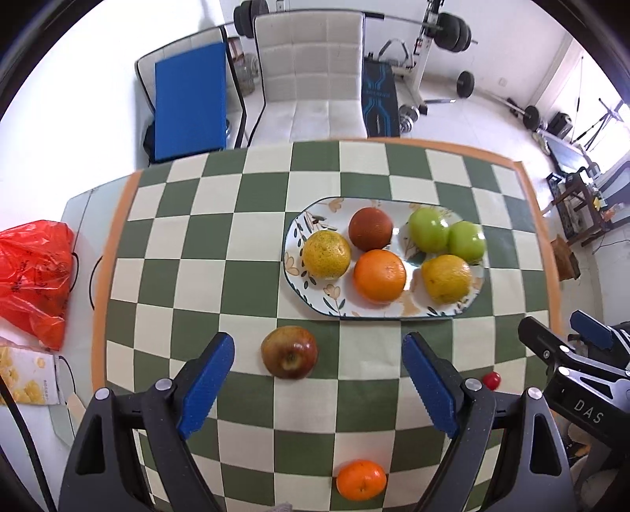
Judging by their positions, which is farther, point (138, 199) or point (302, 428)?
point (138, 199)

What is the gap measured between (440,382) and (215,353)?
9.4cm

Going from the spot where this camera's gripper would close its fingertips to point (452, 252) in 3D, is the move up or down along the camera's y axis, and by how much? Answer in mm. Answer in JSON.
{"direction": "up", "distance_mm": 55}

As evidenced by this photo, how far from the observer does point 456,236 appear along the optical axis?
274 mm

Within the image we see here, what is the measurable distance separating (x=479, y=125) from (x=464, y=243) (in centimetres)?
196.3

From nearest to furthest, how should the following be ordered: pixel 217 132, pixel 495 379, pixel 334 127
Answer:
pixel 495 379 → pixel 217 132 → pixel 334 127

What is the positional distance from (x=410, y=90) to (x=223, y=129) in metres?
1.642

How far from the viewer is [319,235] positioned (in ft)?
0.882

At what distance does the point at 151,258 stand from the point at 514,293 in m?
0.606

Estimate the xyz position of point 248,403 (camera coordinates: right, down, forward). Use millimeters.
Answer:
(-90, 178, 272)

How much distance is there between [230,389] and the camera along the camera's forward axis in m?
0.278

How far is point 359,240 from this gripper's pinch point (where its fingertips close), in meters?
0.171

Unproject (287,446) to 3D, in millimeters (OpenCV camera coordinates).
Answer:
(-39, 237, 254)

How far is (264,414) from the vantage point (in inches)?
10.56

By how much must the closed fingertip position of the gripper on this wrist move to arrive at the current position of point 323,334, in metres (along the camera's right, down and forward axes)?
(0.009, 0.050, 0.166)

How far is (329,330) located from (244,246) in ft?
0.540

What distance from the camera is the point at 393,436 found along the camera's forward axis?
253 mm

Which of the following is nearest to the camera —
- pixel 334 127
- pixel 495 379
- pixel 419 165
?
pixel 495 379

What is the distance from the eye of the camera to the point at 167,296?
314 millimetres

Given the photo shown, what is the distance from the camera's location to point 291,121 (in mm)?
802

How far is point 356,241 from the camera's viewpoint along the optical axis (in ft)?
0.930

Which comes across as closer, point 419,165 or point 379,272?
point 379,272

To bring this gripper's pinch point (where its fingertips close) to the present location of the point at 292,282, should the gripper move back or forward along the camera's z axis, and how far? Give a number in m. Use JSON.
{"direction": "forward", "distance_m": 0.156}

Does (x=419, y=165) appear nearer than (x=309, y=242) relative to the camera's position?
No

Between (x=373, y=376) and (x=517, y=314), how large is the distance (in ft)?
0.874

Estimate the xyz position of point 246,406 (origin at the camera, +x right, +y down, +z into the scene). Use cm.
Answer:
(-9.2, 18.3, 27.1)

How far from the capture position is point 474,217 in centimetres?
33.8
